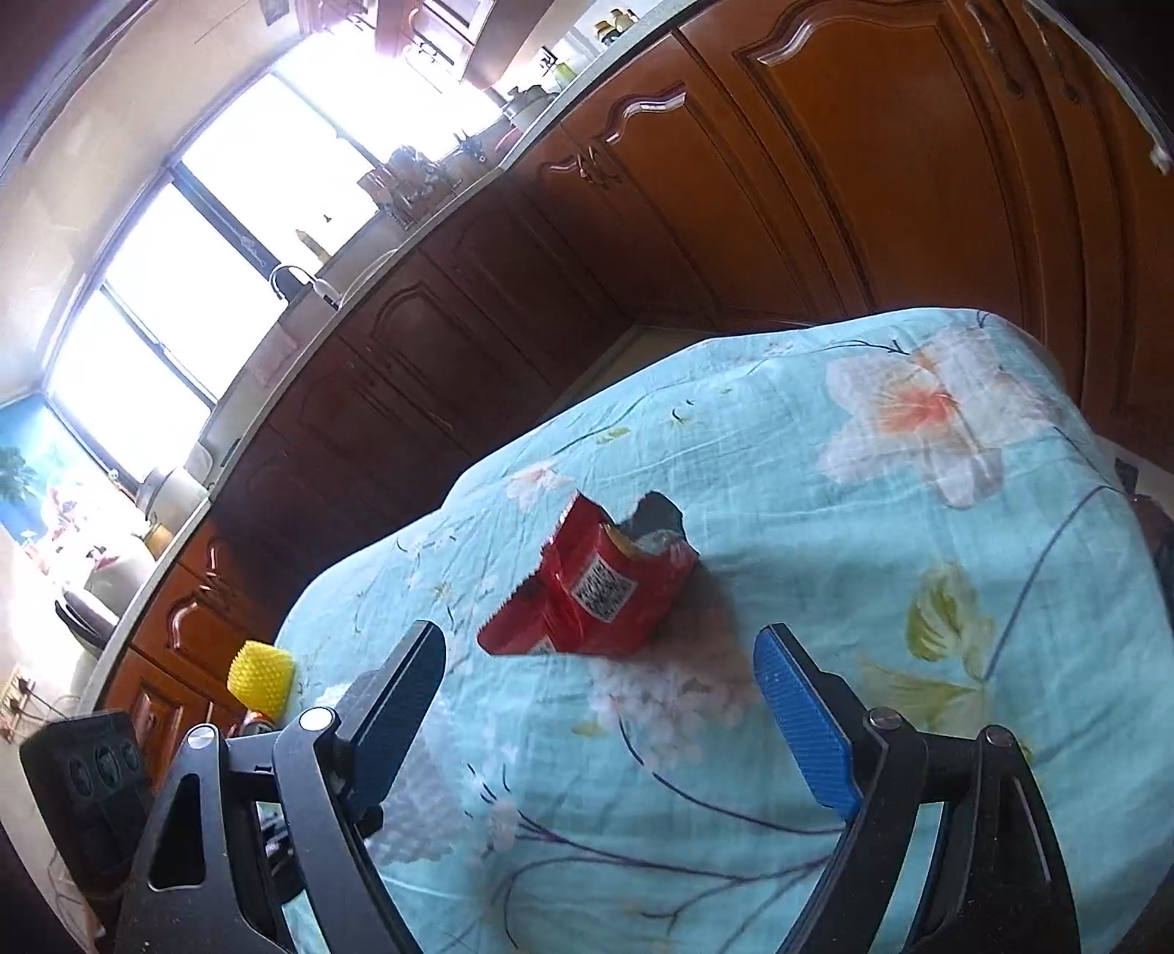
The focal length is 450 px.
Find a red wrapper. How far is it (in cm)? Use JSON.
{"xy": [605, 581], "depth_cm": 13.4}
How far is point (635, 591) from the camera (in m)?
0.14
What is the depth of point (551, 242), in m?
1.23
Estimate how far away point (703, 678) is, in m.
0.15
